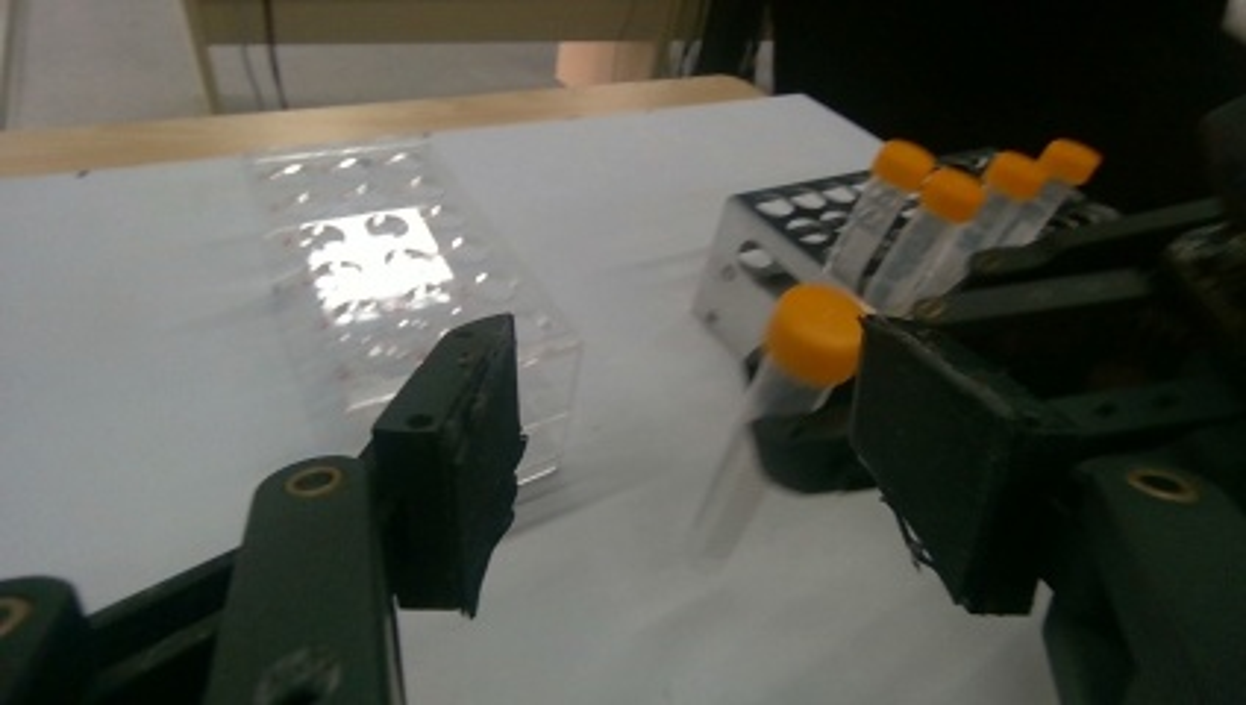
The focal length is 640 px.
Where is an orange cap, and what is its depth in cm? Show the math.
Pixel: (815, 318)
Edge pixels: (812, 286), (812, 386)
Size in the image = 386 - 286 = 100 px
True size ~ 2.1 cm
Depth = focal length * true size / size in the image = 640 * 2.1 / 100 = 13.4 cm
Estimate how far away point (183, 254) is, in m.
0.320
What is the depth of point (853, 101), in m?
1.308
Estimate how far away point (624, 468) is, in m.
0.269
